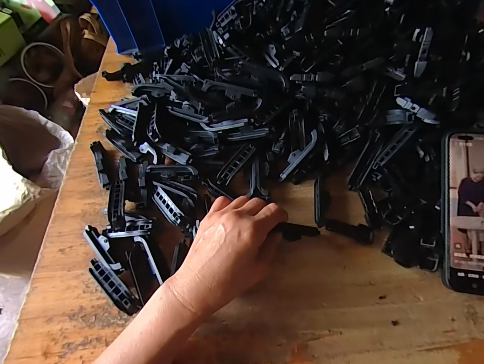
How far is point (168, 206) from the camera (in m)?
0.308
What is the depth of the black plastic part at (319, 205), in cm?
31.4
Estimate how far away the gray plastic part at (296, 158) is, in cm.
32.6
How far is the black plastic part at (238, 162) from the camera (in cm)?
33.5
